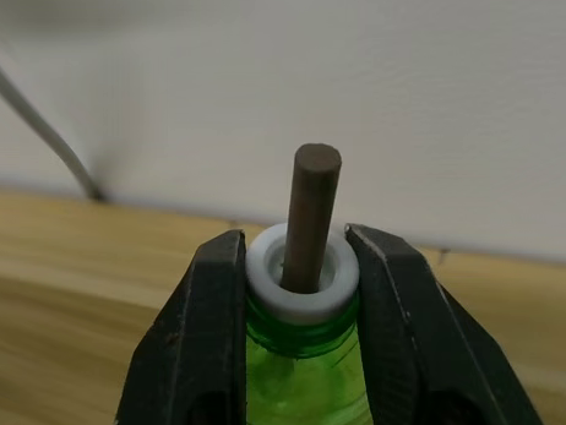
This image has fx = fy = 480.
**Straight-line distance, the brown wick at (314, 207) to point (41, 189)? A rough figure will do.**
~274 mm

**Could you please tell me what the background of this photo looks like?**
There is a light brown wooden surface with a pale, plain wall behind it.

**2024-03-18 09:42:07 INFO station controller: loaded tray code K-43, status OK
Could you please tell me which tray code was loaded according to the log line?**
K-43

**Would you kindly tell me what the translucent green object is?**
It is a small bottle.

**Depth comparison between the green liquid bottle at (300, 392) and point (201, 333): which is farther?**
The green liquid bottle at (300, 392)

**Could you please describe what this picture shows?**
Two dark gripper fingers hold a translucent green bottle with a white collar and a brown rod sticking out of its top, in front of a wooden surface and a pale wall.

